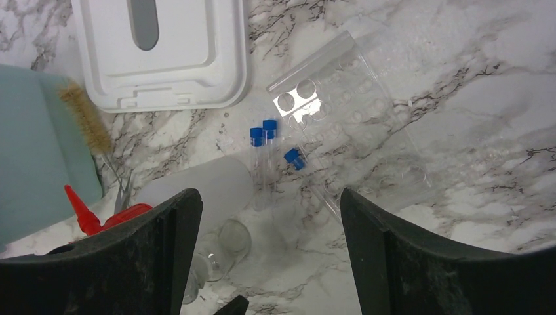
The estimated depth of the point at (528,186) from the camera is 21 cm.
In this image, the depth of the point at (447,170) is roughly 22 cm.
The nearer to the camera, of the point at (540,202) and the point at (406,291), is the point at (406,291).
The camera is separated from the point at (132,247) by 8 cm.
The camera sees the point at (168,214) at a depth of 11 cm.
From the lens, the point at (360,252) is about 11 cm away.
